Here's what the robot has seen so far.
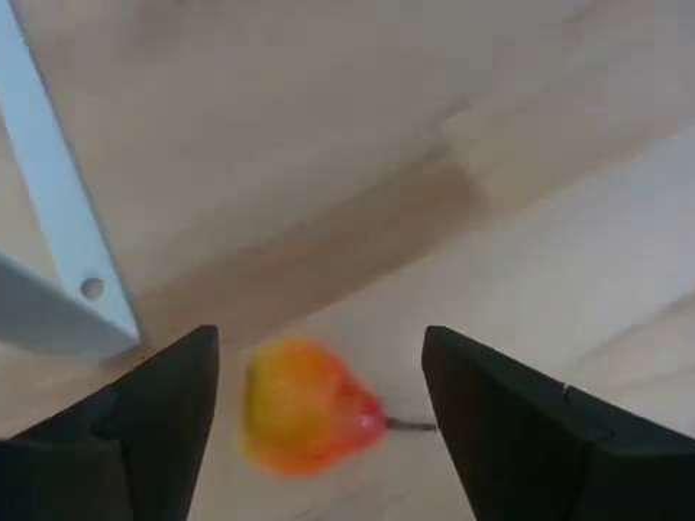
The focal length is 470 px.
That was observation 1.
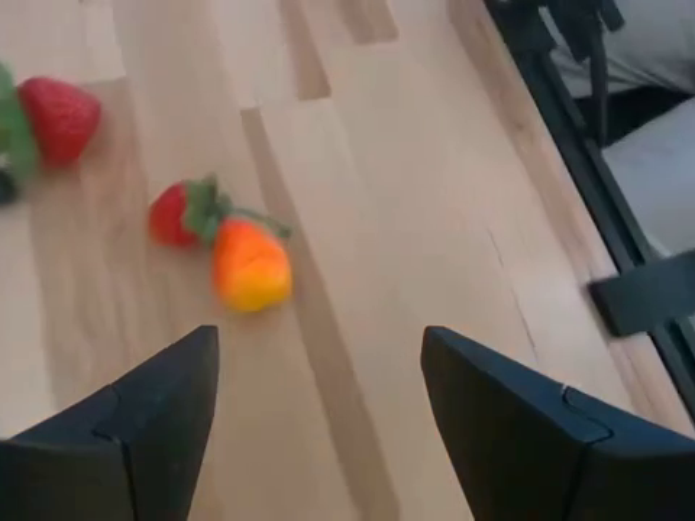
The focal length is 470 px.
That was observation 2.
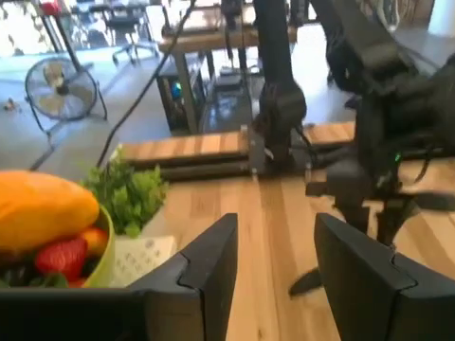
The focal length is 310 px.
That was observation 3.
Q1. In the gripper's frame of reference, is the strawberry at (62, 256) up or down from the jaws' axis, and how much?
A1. down by 3.0 inches

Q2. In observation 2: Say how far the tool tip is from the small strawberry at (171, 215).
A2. 3.6 inches

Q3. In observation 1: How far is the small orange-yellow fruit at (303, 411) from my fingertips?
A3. 0.6 inches

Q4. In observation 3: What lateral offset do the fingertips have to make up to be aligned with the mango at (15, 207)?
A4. left by 6.5 inches

